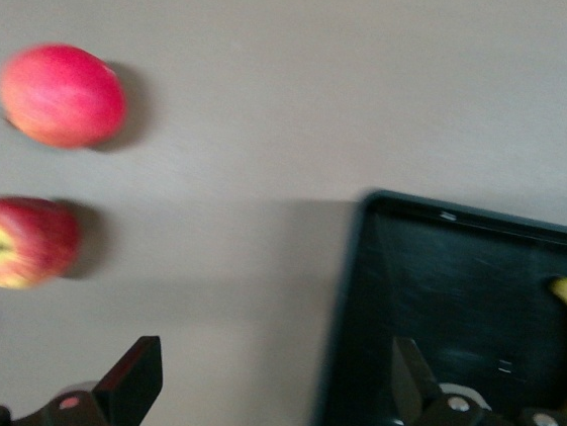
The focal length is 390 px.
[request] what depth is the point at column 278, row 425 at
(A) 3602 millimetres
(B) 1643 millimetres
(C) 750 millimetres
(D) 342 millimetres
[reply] D
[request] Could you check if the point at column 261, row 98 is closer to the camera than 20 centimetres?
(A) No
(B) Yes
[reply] A
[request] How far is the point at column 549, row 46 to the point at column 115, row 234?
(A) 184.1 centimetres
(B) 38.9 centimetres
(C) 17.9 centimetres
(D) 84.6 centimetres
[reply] B
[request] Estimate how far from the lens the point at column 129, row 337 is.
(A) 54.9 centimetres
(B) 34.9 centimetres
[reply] B
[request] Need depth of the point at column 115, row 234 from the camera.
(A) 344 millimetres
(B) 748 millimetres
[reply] A
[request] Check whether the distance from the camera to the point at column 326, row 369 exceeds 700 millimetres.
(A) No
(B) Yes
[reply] A
